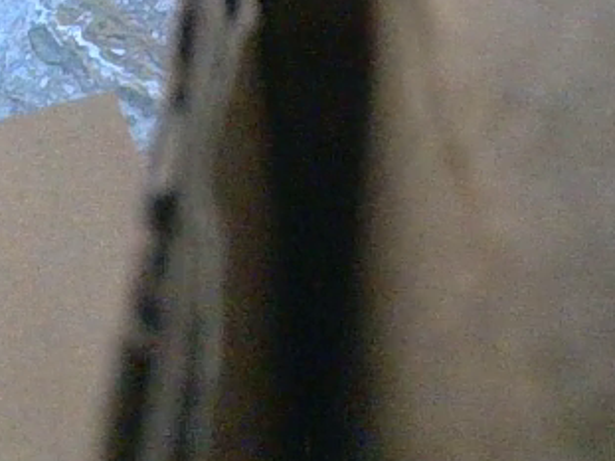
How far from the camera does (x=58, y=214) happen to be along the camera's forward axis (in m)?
0.249

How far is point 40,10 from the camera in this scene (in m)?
0.265

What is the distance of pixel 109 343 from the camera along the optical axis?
25.0 cm

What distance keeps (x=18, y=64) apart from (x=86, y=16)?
1.22 inches

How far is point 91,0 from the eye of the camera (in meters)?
0.276

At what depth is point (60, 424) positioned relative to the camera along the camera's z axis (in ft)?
0.766

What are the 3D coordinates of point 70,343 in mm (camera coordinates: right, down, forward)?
(-74, 35, 241)

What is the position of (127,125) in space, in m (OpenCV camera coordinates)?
(-0.064, -0.037, 0.273)

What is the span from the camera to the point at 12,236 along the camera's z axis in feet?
0.775

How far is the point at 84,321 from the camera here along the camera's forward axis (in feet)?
0.805

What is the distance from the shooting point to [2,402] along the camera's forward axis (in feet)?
0.740

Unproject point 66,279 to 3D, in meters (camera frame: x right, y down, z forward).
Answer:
(-0.077, 0.016, 0.245)

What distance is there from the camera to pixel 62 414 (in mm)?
234
